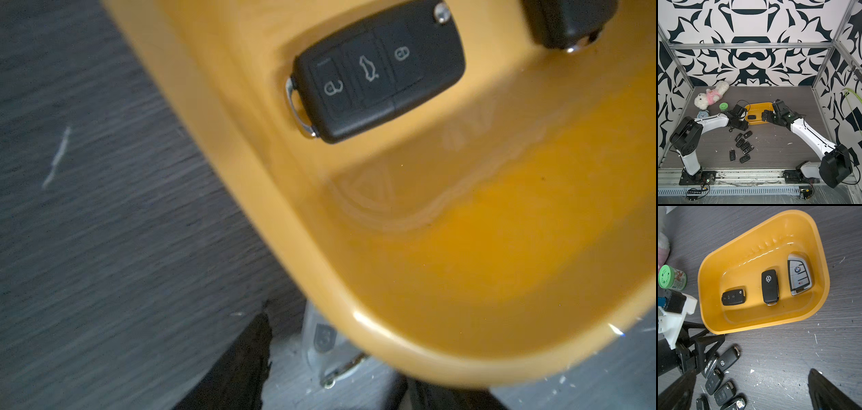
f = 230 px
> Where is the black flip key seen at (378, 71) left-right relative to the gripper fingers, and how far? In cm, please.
Right: 1.5 cm.
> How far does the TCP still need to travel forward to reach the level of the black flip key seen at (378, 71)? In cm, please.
Roughly 2.6 cm.
